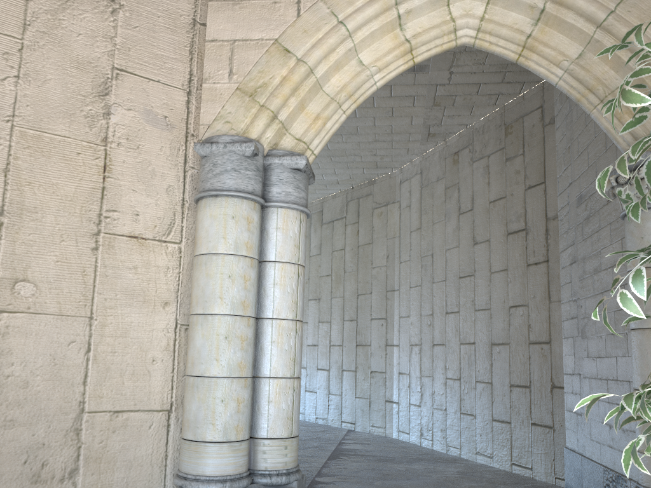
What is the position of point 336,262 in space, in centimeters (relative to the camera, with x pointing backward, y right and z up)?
(-812, 16, 12)

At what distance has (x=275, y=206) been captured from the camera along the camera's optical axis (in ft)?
7.61

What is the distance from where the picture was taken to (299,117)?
242 cm

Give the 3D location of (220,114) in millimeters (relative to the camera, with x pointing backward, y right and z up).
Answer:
(-2309, -429, 638)

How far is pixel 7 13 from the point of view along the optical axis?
6.79 ft

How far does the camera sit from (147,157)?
7.58 feet

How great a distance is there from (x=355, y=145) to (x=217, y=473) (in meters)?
5.00

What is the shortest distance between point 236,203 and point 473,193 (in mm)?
3972

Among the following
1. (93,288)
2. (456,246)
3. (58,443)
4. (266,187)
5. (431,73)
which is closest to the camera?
(58,443)

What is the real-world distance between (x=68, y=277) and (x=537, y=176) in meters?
3.99

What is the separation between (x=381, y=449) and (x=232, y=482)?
13.3ft

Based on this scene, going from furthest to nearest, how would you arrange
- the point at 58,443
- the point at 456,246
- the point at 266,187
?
1. the point at 456,246
2. the point at 266,187
3. the point at 58,443

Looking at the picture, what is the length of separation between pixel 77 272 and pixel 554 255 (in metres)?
3.73

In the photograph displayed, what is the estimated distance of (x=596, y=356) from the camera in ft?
12.1

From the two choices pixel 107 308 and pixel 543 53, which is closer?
pixel 107 308

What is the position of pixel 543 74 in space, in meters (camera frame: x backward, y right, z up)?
(-2.42, 0.94, 0.84)

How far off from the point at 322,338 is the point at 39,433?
629cm

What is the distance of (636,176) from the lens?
1.27 meters

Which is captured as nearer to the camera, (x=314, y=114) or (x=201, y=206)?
(x=201, y=206)

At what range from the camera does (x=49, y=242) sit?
81.2 inches

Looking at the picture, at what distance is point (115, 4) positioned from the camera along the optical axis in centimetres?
230

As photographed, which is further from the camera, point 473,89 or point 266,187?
point 473,89

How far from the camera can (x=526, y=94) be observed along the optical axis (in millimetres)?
5062
